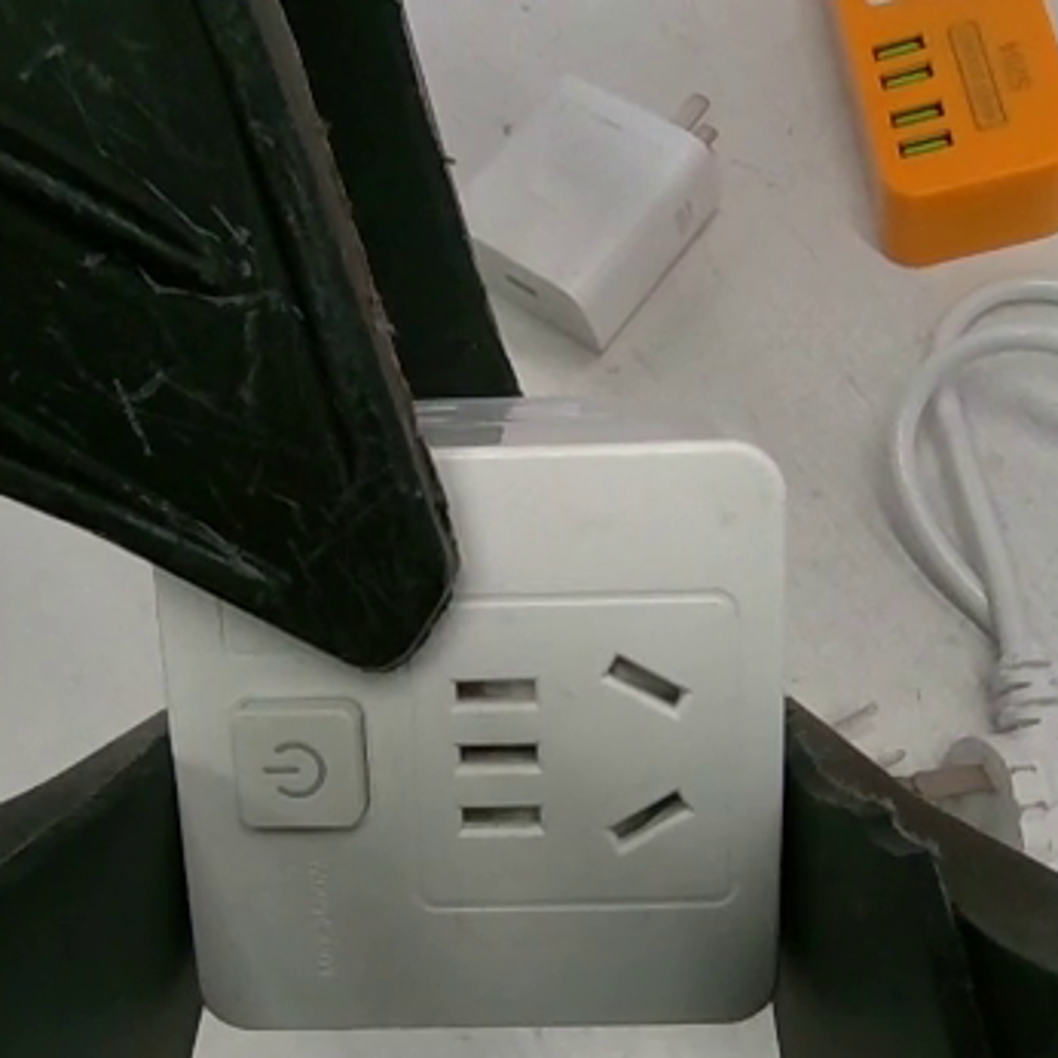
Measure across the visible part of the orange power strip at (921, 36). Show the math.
Actual size ≈ 5.1 cm
Edges: (842, 55), (1048, 7)
Apparent size = √((1048 − 842)² + (55 − 7)²) = 212 px
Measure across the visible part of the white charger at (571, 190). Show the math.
Actual size ≈ 5.6 cm
Edges: (509, 141), (667, 267)
Apparent size = √((667 − 509)² + (267 − 141)²) = 202 px
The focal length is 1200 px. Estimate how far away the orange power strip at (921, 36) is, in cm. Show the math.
Depth = focal length × actual size ÷ apparent size = 1200 × 5.1 ÷ 212 = 28.9 cm
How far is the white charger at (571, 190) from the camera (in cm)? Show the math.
Depth = focal length × actual size ÷ apparent size = 1200 × 5.6 ÷ 202 = 33.3 cm
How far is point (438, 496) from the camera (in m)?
0.107
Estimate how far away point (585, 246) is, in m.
0.312
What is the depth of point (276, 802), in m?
0.112
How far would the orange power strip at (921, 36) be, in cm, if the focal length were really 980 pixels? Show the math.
Depth = focal length × actual size ÷ apparent size = 980 × 5.1 ÷ 212 = 23.6 cm
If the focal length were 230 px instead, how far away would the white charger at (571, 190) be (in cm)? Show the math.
Depth = focal length × actual size ÷ apparent size = 230 × 5.6 ÷ 202 = 6.4 cm
